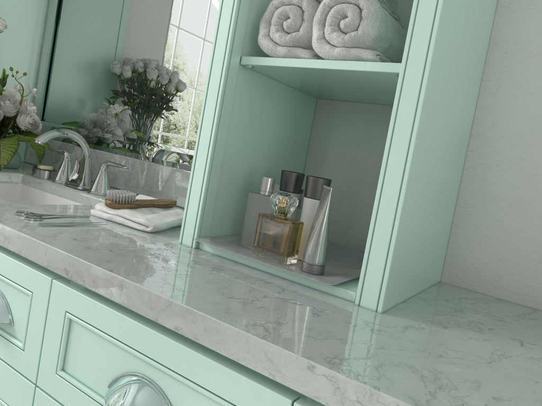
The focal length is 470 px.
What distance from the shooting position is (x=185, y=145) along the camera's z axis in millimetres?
1691

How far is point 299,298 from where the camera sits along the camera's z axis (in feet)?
2.73

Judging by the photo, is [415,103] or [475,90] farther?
[475,90]

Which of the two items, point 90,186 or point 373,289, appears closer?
point 373,289

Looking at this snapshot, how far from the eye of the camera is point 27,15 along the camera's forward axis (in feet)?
6.96

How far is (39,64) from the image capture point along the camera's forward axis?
7.20 feet

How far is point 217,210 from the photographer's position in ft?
3.65

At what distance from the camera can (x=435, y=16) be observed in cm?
80

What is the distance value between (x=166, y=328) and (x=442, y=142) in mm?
646

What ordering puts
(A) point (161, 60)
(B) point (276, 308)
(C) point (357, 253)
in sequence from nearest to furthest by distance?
(B) point (276, 308) → (C) point (357, 253) → (A) point (161, 60)

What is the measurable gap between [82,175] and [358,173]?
0.99 m

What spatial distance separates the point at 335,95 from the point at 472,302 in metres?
0.63

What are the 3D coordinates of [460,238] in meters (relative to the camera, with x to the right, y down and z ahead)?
(0.48, 0.14, 1.17)

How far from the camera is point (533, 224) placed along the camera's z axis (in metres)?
1.09

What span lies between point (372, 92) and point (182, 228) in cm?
56

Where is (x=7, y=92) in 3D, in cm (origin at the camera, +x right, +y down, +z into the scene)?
(-105, -36, 187)

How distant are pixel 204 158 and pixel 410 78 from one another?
48 centimetres

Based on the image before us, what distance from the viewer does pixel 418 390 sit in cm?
55

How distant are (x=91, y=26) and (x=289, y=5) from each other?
52.1 inches

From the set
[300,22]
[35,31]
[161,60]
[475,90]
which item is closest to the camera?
[300,22]

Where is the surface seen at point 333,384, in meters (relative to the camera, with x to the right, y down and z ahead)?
(0.07, 0.24, 0.56)

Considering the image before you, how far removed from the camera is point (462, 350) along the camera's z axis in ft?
2.34
